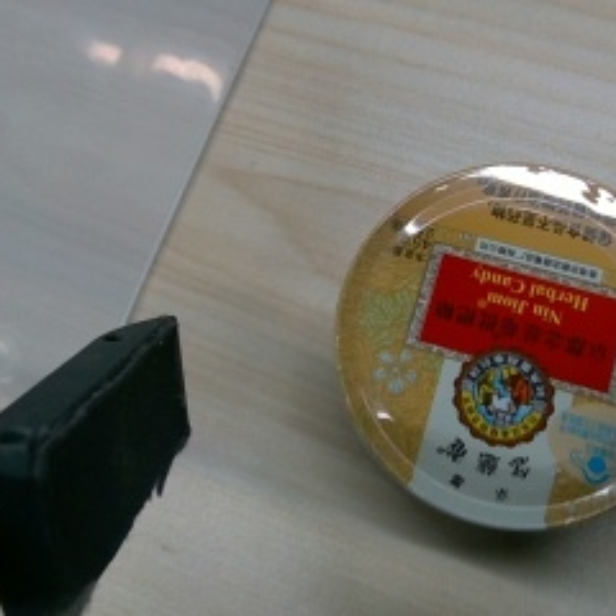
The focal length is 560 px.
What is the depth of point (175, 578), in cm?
12.4
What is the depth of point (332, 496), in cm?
12.6
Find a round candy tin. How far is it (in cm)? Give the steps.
Position in the image: (519, 316)
Endpoints: (483, 522), (545, 168)
Span in pixels = √((545 − 483)² + (522 − 168)²) = 359 px
Actual span ≈ 6.9 cm
Distance = focal length × actual span ÷ span in pixels = 560 × 6.9 ÷ 359 = 10.8 cm
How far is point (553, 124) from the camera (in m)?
0.138
